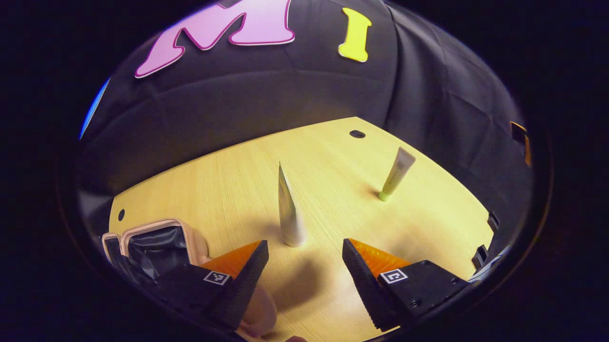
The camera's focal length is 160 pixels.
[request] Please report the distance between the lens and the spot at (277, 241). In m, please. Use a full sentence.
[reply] The range from the camera to the spot at (277, 241) is 0.221 m.
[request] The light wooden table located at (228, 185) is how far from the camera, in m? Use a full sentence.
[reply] In camera coordinates, the light wooden table located at (228, 185) has a depth of 0.305 m.
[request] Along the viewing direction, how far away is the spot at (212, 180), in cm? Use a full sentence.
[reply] Measured from the camera, the spot at (212, 180) is 31.3 cm away.
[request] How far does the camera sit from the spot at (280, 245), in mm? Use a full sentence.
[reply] Seen from the camera, the spot at (280, 245) lies at a depth of 215 mm.
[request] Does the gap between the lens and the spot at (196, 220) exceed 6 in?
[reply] yes
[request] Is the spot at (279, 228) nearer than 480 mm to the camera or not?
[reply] yes
